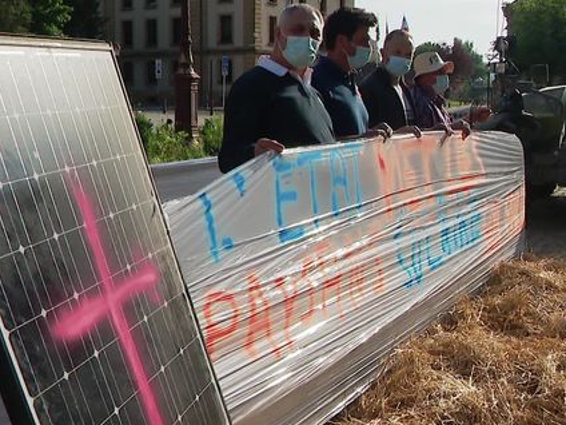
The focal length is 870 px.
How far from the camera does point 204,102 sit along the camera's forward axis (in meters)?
64.1

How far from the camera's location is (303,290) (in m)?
3.63

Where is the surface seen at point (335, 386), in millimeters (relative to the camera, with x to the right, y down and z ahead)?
(236, 778, 3874)

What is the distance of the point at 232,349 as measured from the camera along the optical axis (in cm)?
309

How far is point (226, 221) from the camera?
10.0 ft

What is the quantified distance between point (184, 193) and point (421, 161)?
1.55m

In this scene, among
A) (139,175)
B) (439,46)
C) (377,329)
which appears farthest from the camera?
(439,46)

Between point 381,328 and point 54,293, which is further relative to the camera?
point 381,328

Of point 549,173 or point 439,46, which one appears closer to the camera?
point 549,173

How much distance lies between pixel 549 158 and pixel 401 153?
5.92 metres

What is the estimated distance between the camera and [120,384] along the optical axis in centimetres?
195

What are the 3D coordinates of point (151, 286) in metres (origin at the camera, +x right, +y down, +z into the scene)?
(-0.34, 0.19, 2.25)

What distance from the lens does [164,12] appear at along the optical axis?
72.8 metres

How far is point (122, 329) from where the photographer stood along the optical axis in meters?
2.03

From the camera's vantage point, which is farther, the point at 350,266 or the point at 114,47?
the point at 350,266

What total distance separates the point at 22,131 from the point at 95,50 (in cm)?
55

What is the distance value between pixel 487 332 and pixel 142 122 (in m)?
9.39

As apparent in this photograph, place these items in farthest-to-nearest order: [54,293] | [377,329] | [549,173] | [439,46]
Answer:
[439,46] → [549,173] → [377,329] → [54,293]

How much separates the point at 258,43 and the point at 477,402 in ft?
212

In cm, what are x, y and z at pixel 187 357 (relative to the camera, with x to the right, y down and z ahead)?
(-26, 39, 237)

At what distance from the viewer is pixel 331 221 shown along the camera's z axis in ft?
12.8

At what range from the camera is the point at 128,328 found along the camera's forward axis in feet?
6.75

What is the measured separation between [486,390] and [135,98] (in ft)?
226
